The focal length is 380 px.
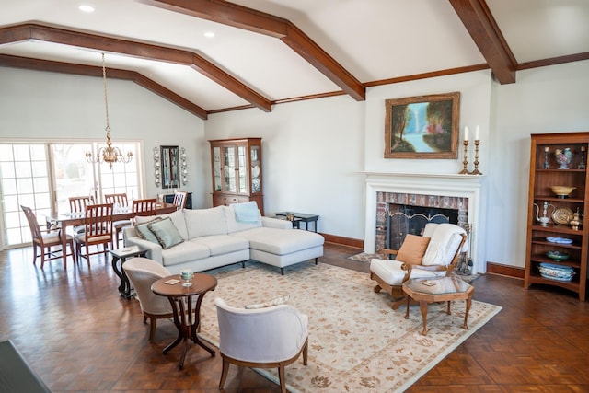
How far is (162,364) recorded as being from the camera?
335 cm

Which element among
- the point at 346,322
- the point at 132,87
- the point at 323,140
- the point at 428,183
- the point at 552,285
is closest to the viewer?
the point at 346,322

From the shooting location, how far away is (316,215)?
25.2ft

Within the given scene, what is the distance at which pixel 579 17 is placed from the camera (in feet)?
13.5

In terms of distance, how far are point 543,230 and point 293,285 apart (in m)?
3.30

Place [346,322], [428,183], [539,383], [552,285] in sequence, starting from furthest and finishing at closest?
1. [428,183]
2. [552,285]
3. [346,322]
4. [539,383]

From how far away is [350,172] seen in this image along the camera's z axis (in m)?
7.16

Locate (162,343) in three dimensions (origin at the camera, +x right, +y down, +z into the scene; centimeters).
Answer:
(-128, 143, 373)

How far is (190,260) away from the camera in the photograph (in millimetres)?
5371

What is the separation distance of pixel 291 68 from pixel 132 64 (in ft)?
11.5

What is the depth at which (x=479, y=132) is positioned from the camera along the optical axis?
17.7ft

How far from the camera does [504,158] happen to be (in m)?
5.43

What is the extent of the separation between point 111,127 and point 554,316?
8708 mm

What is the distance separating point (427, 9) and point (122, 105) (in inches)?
275

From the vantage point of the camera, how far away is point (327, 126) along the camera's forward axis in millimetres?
7430

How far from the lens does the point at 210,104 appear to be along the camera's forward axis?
9625 mm

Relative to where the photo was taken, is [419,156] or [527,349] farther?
[419,156]

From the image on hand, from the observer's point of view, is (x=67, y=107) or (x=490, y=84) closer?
(x=490, y=84)

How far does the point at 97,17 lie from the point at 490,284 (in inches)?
249

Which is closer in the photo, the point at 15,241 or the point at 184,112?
the point at 15,241

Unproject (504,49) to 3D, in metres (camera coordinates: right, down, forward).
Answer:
(2.63, -1.84, 4.80)

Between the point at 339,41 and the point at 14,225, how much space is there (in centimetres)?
714

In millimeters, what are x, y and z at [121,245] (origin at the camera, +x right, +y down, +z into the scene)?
(-3411, 964, 7605)
